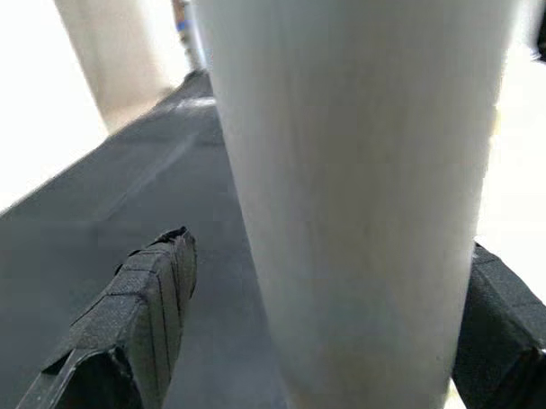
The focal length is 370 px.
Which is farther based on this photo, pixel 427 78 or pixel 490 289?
pixel 490 289

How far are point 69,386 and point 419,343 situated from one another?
0.183ft

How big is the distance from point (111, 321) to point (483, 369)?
6.7 cm

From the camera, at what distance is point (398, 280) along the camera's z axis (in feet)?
0.175

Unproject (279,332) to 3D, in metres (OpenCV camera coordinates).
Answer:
(0.001, 0.024, 0.068)

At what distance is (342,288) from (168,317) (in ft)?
0.137

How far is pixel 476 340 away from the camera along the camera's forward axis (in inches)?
2.70

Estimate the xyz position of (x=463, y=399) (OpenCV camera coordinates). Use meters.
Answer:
(0.038, 0.039, 0.072)

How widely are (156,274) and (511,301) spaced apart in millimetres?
68

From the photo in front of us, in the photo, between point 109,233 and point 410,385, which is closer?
point 410,385

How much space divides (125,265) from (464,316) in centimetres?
7.1

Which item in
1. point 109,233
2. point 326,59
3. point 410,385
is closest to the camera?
point 326,59

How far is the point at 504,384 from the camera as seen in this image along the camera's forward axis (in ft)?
0.203

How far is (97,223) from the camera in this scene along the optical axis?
392 millimetres

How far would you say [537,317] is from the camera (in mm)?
62

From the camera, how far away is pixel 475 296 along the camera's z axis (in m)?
0.069

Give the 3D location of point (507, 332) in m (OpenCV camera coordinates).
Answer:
(0.040, 0.021, 0.061)

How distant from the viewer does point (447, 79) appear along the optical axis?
0.040 m

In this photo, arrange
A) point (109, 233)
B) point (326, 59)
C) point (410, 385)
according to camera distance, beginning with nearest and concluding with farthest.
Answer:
point (326, 59) → point (410, 385) → point (109, 233)

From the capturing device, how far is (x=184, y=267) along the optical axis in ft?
0.304

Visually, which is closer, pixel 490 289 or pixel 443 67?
pixel 443 67

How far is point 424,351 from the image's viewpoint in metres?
0.062
